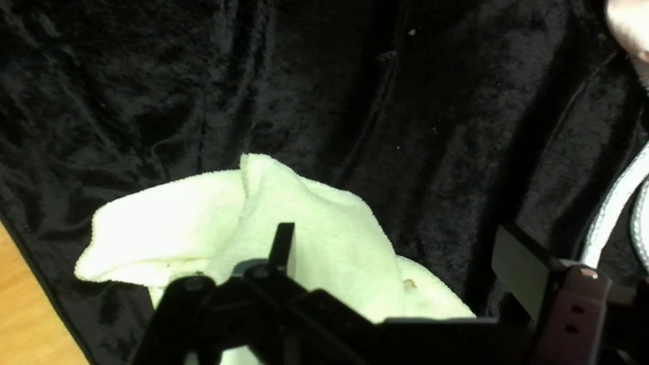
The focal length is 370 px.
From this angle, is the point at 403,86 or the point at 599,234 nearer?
the point at 403,86

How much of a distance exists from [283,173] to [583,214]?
23.6 cm

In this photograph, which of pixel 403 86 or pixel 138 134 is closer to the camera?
pixel 138 134

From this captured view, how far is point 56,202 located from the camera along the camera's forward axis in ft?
0.762

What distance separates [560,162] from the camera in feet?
0.915

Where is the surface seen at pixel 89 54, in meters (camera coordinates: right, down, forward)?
(-0.144, -0.079, 0.227)

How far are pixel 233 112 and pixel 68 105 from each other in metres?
0.098

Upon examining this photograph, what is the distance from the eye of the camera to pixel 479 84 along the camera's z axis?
0.873 feet

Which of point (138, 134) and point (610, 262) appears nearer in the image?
point (138, 134)

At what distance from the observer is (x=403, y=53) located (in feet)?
0.845

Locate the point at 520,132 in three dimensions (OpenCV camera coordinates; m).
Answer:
(0.143, -0.038, 0.273)

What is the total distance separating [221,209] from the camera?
0.205m

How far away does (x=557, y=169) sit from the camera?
27.9 centimetres

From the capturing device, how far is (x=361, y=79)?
25.5 centimetres

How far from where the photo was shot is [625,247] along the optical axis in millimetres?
292

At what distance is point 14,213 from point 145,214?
99 millimetres

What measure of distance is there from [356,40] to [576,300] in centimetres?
20.6
